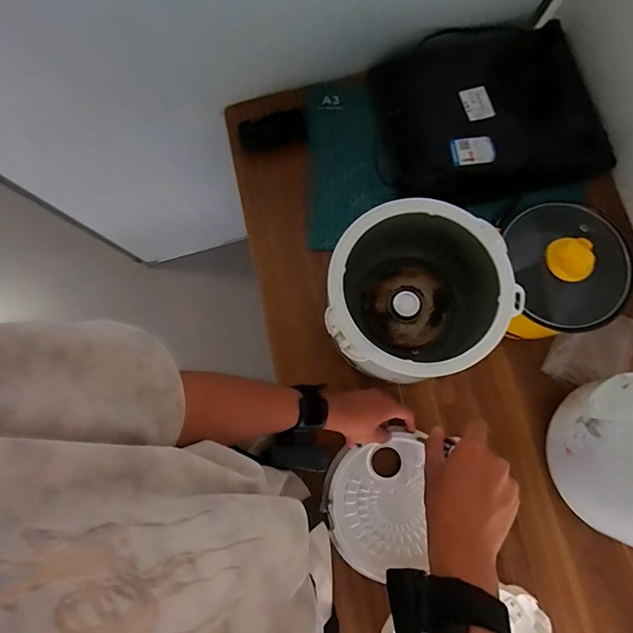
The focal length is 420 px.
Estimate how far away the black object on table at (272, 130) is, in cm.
69.1
